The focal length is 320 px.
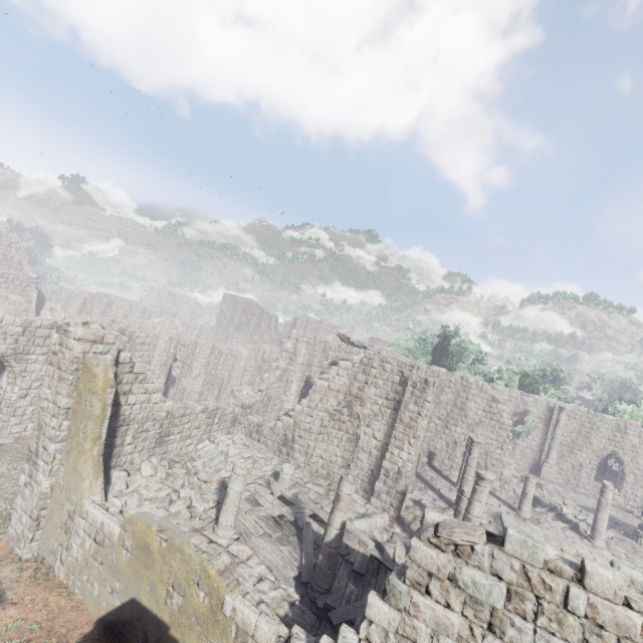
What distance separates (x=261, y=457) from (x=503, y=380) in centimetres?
2742

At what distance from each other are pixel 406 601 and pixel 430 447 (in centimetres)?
1973

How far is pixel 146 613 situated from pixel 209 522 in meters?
3.21

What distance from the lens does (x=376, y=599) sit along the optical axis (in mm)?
5930

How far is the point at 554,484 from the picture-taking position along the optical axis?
2709 cm

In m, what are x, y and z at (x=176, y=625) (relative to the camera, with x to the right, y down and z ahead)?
(-3.39, 7.10, 7.51)

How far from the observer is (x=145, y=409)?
13.1 meters

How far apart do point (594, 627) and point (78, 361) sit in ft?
43.7

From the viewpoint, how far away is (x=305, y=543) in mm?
10820

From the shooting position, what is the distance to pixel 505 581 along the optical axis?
521 centimetres

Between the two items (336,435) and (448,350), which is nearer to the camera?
(336,435)

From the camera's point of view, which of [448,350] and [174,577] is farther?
[448,350]

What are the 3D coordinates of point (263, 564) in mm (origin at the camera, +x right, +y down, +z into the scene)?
(-1763, 7405, 9812)

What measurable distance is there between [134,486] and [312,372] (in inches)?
650

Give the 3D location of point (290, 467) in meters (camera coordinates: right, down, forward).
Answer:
(-1.38, 6.59, 14.49)

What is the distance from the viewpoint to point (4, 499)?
12.3 meters

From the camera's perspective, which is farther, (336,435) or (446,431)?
(446,431)

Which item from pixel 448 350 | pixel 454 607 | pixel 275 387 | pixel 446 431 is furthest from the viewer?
pixel 448 350

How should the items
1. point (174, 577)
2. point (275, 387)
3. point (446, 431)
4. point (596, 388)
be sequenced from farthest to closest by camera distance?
1. point (596, 388)
2. point (446, 431)
3. point (275, 387)
4. point (174, 577)

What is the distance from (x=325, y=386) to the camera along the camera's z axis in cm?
1728

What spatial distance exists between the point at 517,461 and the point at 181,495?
30.1 meters

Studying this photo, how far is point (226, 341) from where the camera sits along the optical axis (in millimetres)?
53188

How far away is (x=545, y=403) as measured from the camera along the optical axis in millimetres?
29328
